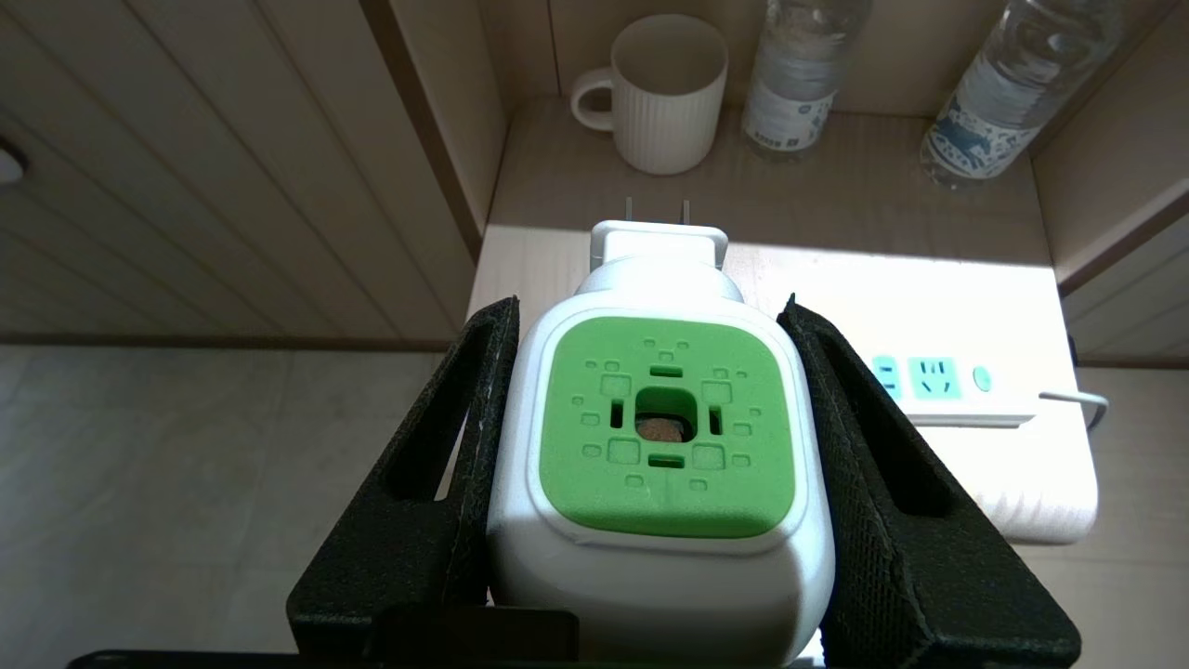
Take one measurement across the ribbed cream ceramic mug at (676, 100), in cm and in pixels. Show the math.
Physical size ≈ 11.3 cm
Endpoints: (612, 45), (715, 133)
Size in pixels = √((715 − 612)² + (133 − 45)²) = 135 px
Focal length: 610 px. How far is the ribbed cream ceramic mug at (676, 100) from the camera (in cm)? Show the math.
Distance from the camera = focal length × physical size ÷ size in pixels = 610 × 11.3 ÷ 135 = 51.1 cm
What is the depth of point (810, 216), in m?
0.526
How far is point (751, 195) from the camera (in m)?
0.539
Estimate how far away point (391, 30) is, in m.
0.346
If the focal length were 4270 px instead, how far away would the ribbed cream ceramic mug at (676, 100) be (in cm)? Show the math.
Distance from the camera = focal length × physical size ÷ size in pixels = 4270 × 11.3 ÷ 135 = 357.4 cm
